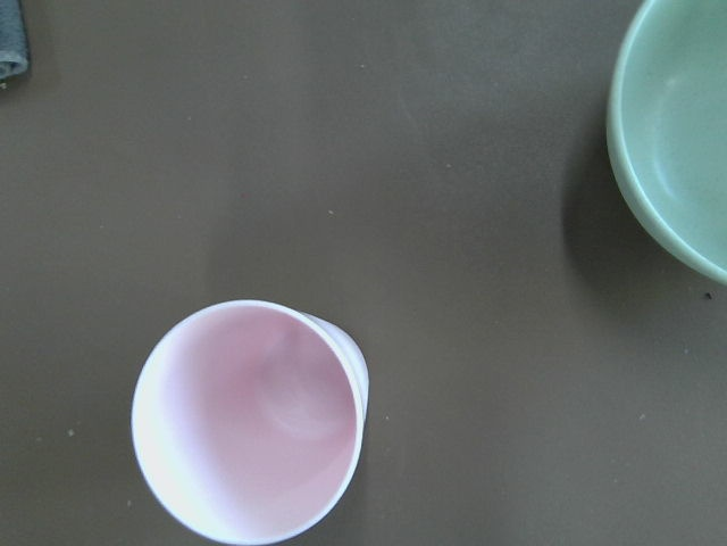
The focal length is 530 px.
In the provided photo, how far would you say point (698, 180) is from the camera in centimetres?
21.9

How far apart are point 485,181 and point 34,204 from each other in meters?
0.232

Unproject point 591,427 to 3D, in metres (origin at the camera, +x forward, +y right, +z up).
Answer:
(0.228, 0.098, -0.068)

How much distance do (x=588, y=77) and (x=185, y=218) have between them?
20.1cm

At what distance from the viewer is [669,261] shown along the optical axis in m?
0.226

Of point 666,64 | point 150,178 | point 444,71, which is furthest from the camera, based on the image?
point 150,178

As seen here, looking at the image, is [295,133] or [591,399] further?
[295,133]

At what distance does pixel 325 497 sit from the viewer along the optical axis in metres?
0.172

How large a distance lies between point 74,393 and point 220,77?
0.176 m

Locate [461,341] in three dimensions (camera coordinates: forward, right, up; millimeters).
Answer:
(238, 44, -32)

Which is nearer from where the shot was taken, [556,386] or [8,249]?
[556,386]

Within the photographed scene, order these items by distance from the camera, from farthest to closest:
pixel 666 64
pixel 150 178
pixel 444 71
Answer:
pixel 150 178, pixel 444 71, pixel 666 64

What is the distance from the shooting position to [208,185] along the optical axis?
261mm

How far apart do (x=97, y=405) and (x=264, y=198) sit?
0.135m

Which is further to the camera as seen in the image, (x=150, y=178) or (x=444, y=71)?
(x=150, y=178)

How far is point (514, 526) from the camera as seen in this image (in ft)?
0.758

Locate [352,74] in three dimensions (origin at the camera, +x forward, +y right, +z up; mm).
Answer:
(252, -6, 94)

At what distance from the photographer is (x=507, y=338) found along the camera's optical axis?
0.235 meters

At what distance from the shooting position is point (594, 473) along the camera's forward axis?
22.7 centimetres

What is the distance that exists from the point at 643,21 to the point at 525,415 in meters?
0.160

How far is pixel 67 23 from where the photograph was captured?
278 millimetres

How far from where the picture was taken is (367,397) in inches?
9.28

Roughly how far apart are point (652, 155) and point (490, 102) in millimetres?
73
